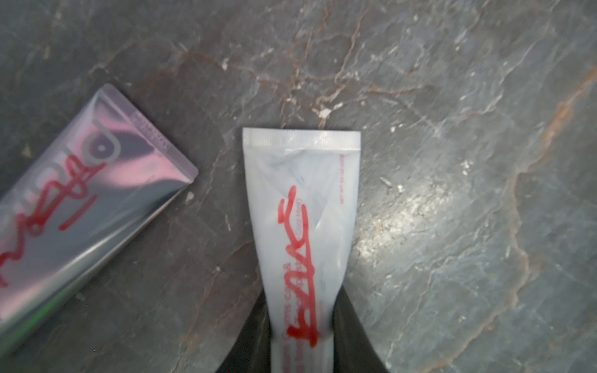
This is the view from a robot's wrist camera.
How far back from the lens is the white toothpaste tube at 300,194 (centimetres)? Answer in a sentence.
In camera coordinates, the white toothpaste tube at 300,194 has a depth of 8.4 cm.
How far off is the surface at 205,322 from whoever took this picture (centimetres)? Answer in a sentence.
From the lens, the surface at 205,322 is about 9.9 cm away.
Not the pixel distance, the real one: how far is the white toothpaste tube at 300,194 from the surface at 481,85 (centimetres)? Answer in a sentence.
Measured point to point, the white toothpaste tube at 300,194 and the surface at 481,85 are 9.1 cm apart.
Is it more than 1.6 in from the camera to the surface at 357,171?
yes
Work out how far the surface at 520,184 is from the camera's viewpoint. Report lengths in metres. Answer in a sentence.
The camera is separated from the surface at 520,184 by 0.095 m.
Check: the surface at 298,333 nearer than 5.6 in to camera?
yes
